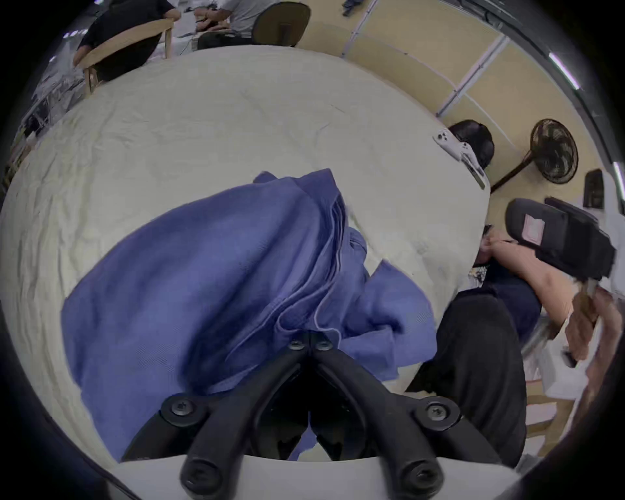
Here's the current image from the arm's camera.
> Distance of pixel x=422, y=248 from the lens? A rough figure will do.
21 cm
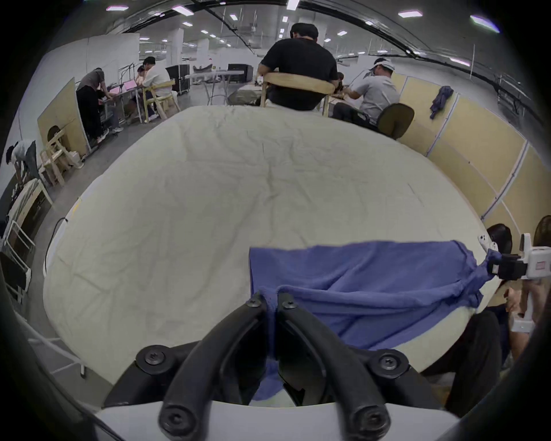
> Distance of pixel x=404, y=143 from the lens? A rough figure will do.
161 cm
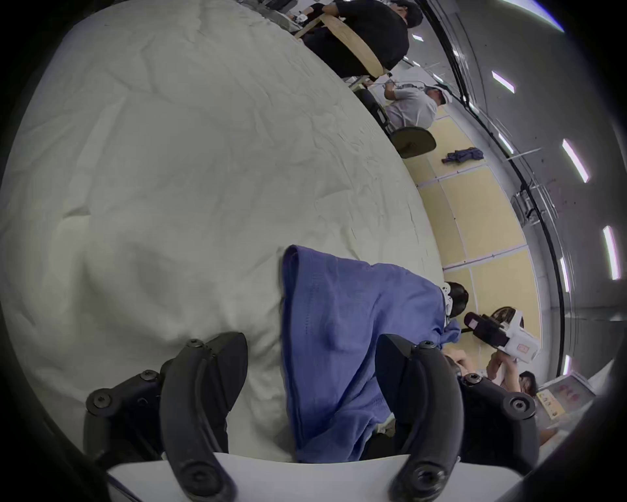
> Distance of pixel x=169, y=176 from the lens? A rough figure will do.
8 cm
